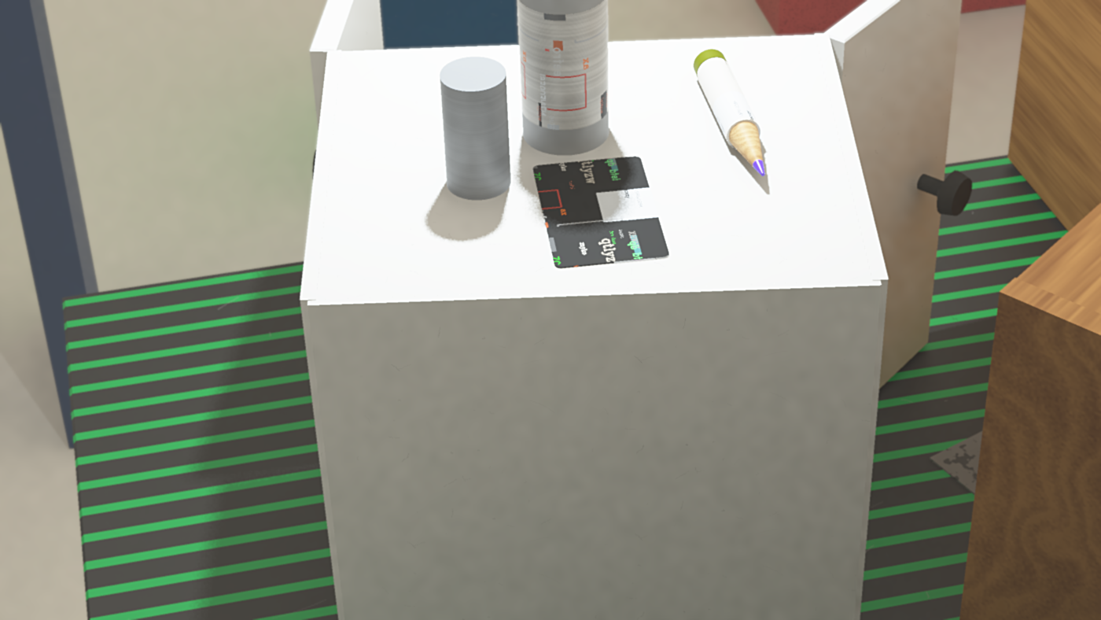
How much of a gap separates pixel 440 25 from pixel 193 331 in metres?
1.521

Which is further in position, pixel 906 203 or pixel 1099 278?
pixel 906 203

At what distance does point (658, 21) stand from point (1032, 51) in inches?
77.34

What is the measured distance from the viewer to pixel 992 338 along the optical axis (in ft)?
4.680

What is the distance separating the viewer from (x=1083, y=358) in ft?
3.317

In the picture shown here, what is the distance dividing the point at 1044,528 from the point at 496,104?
1.119 ft

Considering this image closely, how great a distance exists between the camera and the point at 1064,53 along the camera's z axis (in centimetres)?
146.7

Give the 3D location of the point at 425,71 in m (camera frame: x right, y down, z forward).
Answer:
(-0.066, -0.126, 1.156)

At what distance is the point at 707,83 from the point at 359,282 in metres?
0.223

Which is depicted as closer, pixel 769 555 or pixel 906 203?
pixel 769 555

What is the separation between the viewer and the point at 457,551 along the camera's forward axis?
1.092 m

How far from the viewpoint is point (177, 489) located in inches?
52.40

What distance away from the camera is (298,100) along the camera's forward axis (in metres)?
3.294

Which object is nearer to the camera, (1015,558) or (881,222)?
(1015,558)

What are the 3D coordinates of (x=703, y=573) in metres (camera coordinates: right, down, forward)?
(0.077, 0.133, 1.105)

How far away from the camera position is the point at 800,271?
39.63 inches

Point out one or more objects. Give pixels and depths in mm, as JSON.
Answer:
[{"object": "card", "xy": [599, 212], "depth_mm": 1047}]

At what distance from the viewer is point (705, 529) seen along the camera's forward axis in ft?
3.565
